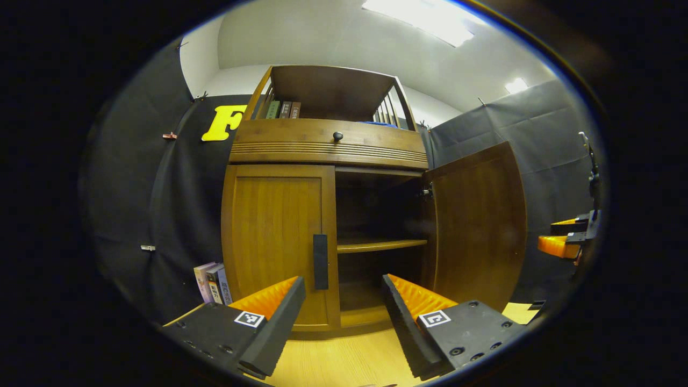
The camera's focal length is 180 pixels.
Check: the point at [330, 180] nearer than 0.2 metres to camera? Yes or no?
no
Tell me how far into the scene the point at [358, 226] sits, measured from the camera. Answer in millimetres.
approximately 868 millimetres
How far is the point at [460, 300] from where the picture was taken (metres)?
approximately 0.271 metres
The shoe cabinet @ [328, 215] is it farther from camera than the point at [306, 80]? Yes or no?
no
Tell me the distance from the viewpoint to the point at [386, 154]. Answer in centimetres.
approximately 45.1 centimetres
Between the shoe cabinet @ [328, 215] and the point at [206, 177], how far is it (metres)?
approximately 0.766 metres
